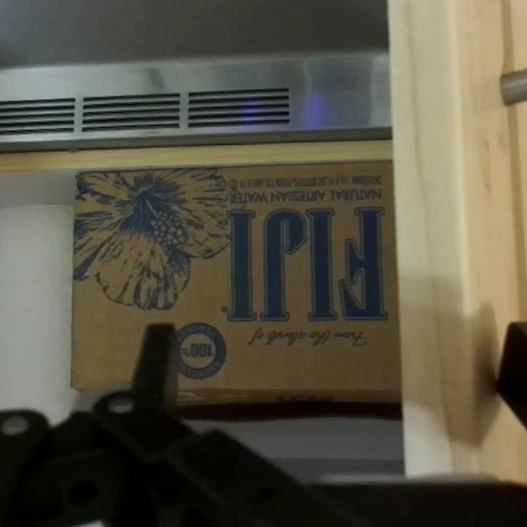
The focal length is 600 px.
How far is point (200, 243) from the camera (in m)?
0.50
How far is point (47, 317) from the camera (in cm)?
61.5
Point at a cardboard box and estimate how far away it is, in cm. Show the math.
Location: (241, 254)
Opposite edges: (234, 167), (236, 401)
Apparent span = √((236 − 234)² + (401 − 167)²) = 234 px
True span ≈ 19.5 cm
Depth = focal length × true span / apparent span = 600 × 19.5 / 234 = 50.0 cm
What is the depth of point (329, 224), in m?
0.49
